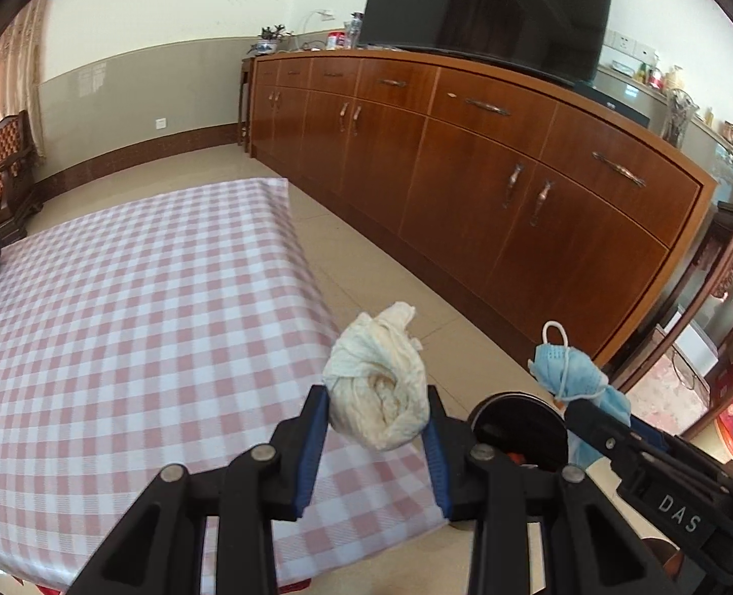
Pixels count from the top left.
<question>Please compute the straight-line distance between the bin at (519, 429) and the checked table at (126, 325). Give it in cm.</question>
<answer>64.9 cm.</answer>
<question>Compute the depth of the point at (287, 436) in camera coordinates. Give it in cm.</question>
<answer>8.0 cm.</answer>
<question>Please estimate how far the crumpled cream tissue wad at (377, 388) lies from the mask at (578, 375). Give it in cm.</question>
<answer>10.5 cm.</answer>
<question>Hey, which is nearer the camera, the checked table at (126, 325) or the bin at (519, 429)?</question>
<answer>The checked table.</answer>
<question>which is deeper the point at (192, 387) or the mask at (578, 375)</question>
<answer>The point at (192, 387).</answer>
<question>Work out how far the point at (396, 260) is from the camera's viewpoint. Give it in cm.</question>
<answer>117.3 cm.</answer>
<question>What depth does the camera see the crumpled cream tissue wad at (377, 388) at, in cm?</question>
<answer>10.9 cm.</answer>
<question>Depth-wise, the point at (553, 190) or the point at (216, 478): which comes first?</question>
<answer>The point at (216, 478).</answer>
